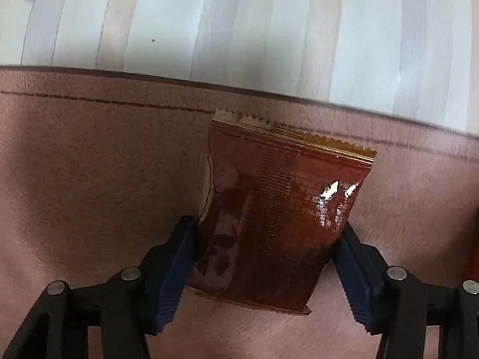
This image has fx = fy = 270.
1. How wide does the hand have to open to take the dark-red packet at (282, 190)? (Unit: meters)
~0.052m
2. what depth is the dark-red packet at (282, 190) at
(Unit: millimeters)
~92mm
